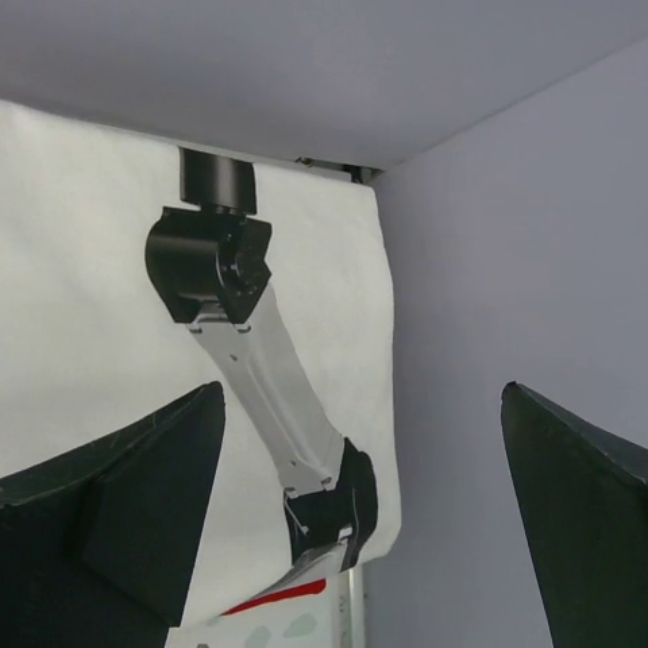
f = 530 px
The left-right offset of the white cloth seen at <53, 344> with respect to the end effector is 11.8 cm to the left.
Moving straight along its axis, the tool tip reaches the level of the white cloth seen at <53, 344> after 4.3 cm.
